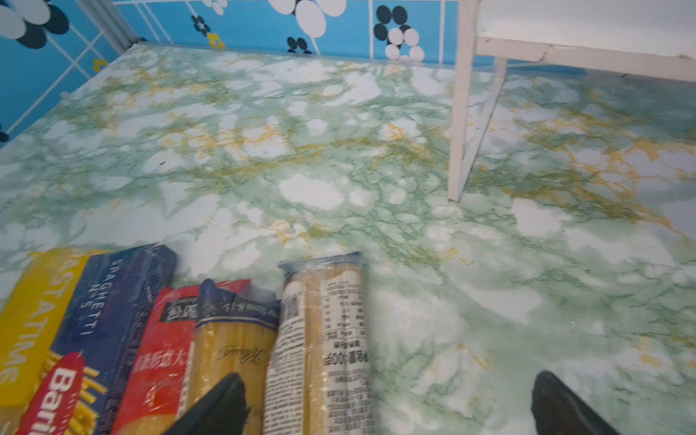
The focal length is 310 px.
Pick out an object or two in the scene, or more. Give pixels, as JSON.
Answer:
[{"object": "outer clear pack", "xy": [326, 350]}, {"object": "inner clear pack", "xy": [230, 341]}]

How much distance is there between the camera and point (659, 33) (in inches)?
5.87

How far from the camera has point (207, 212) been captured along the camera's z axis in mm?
390

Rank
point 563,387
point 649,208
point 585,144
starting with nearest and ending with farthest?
point 563,387, point 649,208, point 585,144

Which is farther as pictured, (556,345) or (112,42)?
(112,42)

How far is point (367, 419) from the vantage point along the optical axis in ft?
0.696

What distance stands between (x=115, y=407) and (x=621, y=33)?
0.414m

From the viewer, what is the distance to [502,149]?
1.099 ft

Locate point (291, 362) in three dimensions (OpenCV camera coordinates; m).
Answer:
(-0.038, 0.098, 0.234)

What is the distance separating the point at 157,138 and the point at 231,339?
0.374m

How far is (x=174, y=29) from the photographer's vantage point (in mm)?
681

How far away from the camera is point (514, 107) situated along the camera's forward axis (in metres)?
0.367

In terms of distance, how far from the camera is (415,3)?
0.435 meters

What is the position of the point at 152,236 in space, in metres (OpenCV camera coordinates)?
(-0.219, 0.020, 0.389)

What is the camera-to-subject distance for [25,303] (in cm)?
33.6

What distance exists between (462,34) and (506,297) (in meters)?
0.195

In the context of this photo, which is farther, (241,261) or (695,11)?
(241,261)

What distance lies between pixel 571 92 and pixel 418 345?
0.353 m
